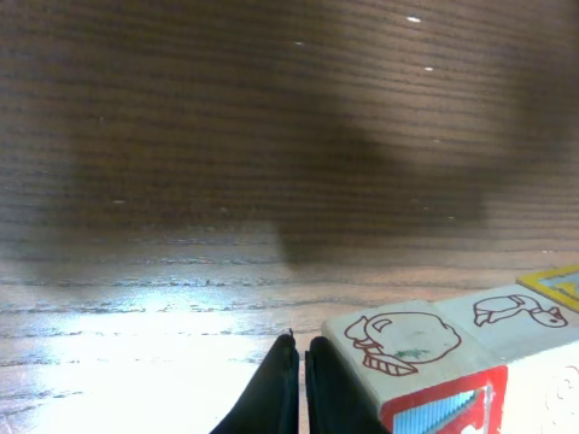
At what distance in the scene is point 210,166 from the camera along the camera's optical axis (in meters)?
0.124

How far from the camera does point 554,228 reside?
177 millimetres

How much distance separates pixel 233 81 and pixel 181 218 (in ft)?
0.149

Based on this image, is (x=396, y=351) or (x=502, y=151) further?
(x=502, y=151)

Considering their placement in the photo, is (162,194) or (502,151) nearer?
(162,194)

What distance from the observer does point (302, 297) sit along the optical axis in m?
0.142

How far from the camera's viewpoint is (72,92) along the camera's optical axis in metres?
0.108

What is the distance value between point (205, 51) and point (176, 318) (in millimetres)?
84

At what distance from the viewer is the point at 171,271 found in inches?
4.96

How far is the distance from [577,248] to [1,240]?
9.16 inches

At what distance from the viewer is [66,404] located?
4.85 inches

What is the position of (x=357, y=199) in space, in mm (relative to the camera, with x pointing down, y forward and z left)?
(-6, 142, -25)

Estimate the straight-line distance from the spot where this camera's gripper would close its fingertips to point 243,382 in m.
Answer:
0.056

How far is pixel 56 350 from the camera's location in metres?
0.119

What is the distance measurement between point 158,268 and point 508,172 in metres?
0.143

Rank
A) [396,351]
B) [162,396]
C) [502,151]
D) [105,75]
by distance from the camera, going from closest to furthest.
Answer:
1. [396,351]
2. [105,75]
3. [162,396]
4. [502,151]

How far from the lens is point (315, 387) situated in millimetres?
69

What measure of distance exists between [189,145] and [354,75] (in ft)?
0.196

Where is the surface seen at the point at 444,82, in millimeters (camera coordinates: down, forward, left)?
(-50, 144, -58)

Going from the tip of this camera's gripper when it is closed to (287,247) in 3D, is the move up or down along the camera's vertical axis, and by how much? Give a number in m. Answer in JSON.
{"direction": "up", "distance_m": 0.023}

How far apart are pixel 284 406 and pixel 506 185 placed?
0.143 metres

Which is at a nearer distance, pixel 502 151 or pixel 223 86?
pixel 223 86

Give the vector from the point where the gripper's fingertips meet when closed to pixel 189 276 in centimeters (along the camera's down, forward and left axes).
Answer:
(-1.5, 3.3, 3.5)

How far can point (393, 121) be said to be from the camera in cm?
14.0

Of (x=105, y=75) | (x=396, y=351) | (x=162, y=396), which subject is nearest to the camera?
(x=396, y=351)

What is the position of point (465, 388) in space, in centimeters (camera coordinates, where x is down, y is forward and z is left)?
(3.3, 7.4, -3.4)

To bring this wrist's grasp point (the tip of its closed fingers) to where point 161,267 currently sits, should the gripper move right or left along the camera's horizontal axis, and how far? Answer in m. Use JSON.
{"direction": "left", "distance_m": 0.043}
